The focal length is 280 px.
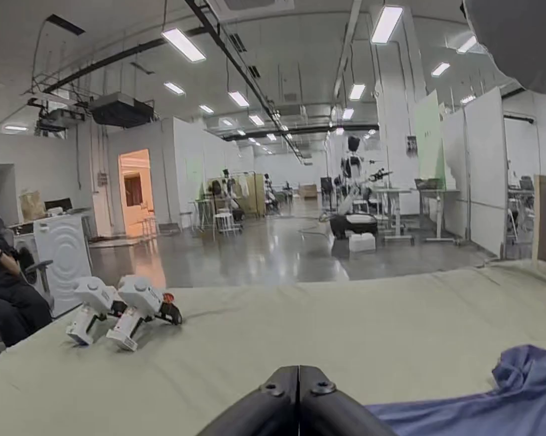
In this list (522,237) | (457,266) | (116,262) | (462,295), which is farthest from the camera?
(116,262)

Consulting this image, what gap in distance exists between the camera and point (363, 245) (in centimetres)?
339.3

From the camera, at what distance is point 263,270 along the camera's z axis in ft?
10.33

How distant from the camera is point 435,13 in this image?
4.70 metres

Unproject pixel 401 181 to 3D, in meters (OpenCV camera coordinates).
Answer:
(2.607, -0.795, 5.380)

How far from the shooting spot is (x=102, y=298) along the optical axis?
731 millimetres

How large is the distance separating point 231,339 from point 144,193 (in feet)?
24.02

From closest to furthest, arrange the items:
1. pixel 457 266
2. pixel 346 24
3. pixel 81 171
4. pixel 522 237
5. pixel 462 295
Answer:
pixel 462 295
pixel 457 266
pixel 522 237
pixel 346 24
pixel 81 171

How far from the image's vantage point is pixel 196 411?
40.0cm

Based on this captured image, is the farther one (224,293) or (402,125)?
(402,125)

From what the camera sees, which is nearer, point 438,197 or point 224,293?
point 224,293

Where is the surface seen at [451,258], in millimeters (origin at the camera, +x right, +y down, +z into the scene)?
(1952, 407, 2662)

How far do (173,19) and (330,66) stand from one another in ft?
14.41

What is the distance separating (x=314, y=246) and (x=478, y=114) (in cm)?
278.0

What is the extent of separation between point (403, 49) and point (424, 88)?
1.05m

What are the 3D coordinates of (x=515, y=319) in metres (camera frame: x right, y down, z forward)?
(0.629, 0.252, 0.516)

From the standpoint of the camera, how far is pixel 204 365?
21.68 inches

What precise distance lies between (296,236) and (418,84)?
4281 mm

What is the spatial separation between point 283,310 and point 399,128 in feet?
18.77

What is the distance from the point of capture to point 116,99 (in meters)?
5.49

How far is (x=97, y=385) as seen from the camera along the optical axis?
0.46m

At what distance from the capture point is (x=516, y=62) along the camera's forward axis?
2.707 feet
